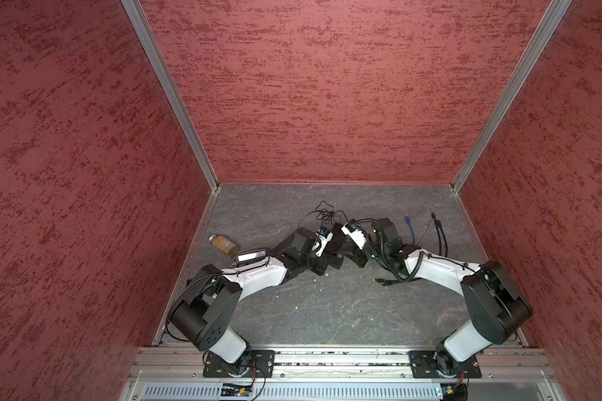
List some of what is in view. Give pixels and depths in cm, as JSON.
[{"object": "black power adapter with cable", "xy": [325, 211], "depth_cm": 113.1}, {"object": "glass jar with brown contents", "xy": [221, 243], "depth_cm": 96.4}, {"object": "blue ethernet cable", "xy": [406, 216], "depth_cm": 111.4}, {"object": "aluminium base rail", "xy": [292, 365], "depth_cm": 76.5}]
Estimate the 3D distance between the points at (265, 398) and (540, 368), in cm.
81.2
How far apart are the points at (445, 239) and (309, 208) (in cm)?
58.9
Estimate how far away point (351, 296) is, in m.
0.894
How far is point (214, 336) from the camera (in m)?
0.464
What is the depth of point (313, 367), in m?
0.755
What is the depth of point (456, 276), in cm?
51.6
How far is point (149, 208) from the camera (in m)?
0.812
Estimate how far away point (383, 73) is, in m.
0.862
